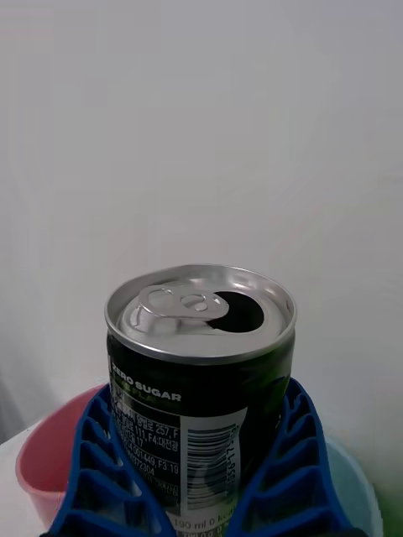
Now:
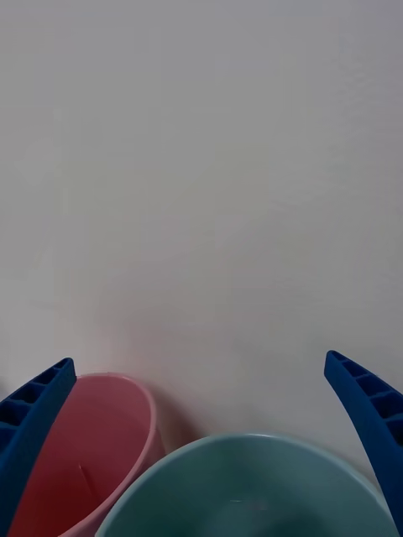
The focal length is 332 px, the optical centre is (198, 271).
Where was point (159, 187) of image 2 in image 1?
[188, 229]
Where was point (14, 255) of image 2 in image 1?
[78, 281]
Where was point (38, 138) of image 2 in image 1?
[103, 195]
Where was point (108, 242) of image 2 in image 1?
[152, 269]
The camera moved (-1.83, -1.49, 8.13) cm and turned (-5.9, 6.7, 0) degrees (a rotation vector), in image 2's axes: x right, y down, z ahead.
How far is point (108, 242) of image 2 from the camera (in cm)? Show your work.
Same point in image 1: (152, 269)
Lens distortion: small
With the camera's turn undone = (152, 269) rotated by (5.9, -6.7, 0) degrees = (111, 234)
Shift in y = 234 - 242 = -8 px, too small to triangulate
Depth: about 26.6 cm
